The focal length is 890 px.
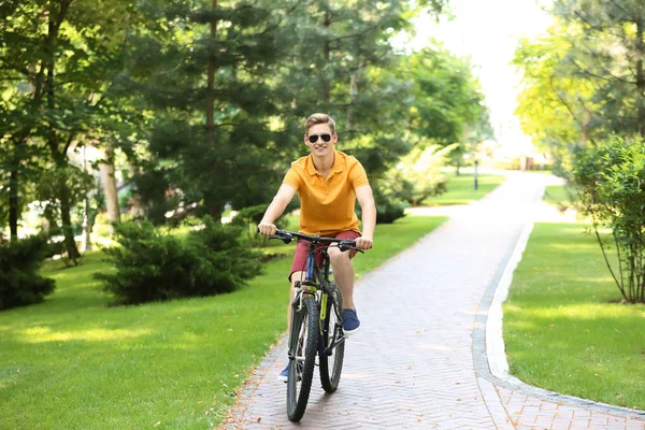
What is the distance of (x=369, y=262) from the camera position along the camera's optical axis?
18.3 meters

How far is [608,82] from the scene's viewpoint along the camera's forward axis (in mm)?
19953

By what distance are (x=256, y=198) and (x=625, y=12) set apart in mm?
8821

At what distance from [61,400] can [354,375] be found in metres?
2.50

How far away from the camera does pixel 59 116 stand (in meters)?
16.6

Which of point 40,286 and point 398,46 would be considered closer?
point 40,286

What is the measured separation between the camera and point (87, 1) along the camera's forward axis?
20.3 m

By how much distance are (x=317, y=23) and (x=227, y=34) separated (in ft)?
23.3

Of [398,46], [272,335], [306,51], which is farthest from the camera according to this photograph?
[398,46]

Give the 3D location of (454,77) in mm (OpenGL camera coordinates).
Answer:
(7523, 7830, -50562)

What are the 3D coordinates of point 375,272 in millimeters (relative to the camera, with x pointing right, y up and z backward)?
(1004, -1085, -16703)

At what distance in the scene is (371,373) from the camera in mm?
7969

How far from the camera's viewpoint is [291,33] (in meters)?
19.3

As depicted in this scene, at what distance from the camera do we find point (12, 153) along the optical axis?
57.4 ft

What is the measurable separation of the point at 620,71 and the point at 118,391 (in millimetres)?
15525

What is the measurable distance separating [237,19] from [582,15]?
762 centimetres

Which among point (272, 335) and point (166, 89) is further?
point (166, 89)

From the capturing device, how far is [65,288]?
19219 mm

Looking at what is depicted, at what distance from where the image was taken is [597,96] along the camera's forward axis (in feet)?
67.4

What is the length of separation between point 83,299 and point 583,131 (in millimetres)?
12201

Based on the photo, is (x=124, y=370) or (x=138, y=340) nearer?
(x=124, y=370)

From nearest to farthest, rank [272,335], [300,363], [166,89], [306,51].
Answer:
[300,363] < [272,335] < [166,89] < [306,51]

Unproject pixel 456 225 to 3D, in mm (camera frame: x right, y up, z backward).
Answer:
(4513, -344, -29844)
